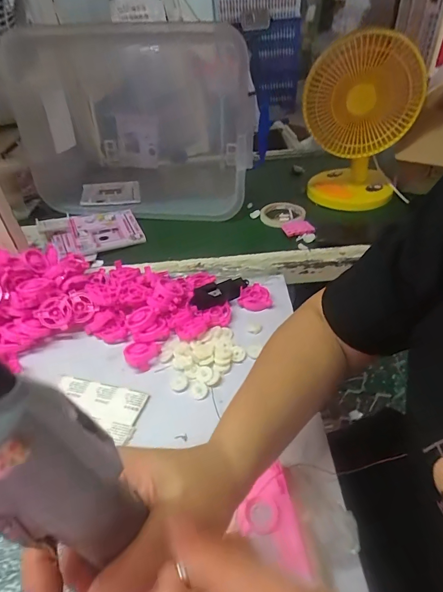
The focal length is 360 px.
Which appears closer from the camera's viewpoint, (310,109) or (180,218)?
(310,109)

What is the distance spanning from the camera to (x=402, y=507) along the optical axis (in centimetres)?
37.3

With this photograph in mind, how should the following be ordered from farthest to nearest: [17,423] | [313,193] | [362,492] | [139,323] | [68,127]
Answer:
1. [68,127]
2. [313,193]
3. [139,323]
4. [362,492]
5. [17,423]

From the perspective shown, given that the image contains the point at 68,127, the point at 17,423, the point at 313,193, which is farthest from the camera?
the point at 68,127

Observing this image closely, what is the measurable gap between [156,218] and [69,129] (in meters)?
0.568

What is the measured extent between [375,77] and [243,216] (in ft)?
1.193

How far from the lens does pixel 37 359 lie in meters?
0.554

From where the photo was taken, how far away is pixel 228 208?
0.793 meters

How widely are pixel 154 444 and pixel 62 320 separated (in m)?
0.250

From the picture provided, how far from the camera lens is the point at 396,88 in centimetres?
65.7

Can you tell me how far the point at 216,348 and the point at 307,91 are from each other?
1.708 ft

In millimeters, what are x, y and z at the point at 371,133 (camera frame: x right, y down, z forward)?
(296, -320, 710)

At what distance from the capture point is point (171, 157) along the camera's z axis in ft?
3.720

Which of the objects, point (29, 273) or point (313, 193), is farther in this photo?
point (313, 193)

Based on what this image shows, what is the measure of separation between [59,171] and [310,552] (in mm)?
1024

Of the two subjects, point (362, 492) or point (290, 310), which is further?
point (290, 310)

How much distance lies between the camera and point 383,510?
0.376 meters

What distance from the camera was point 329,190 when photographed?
0.831m

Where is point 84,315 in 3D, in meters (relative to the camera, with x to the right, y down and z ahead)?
(-0.219, 0.031, 0.577)

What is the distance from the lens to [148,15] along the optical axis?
1531 mm

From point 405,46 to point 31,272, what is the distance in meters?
0.738

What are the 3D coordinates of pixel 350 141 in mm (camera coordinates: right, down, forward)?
(259, -310, 724)

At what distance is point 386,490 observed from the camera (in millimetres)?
388
